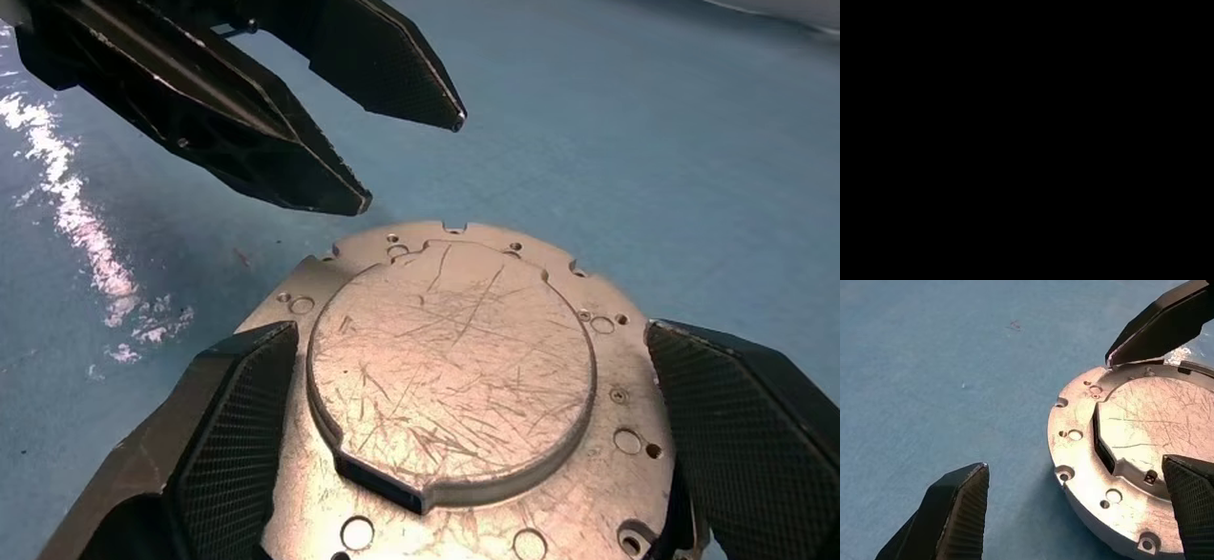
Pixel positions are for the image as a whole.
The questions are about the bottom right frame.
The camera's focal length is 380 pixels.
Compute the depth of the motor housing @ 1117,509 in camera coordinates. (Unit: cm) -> 12.4
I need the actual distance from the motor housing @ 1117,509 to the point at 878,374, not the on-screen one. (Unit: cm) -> 15.5
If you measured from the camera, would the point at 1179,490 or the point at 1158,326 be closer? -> point at 1179,490
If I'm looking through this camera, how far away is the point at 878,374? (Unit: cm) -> 21.4
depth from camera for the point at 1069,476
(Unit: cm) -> 13.5
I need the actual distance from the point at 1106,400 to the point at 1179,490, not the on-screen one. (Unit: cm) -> 5.6
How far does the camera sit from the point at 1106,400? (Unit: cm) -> 15.0
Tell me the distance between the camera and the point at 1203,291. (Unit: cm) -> 14.9
